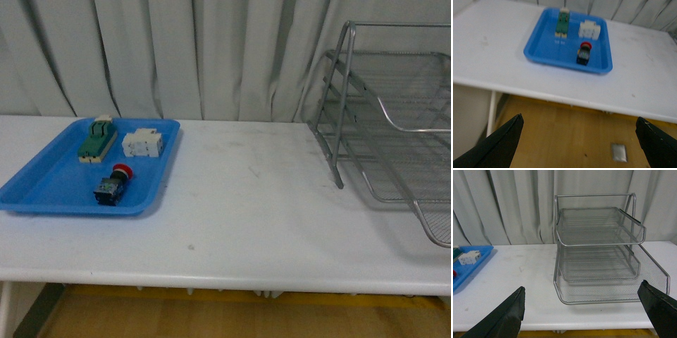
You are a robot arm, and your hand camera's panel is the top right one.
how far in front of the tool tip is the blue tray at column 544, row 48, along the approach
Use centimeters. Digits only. 37.8
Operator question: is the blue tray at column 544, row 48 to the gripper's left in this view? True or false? True.
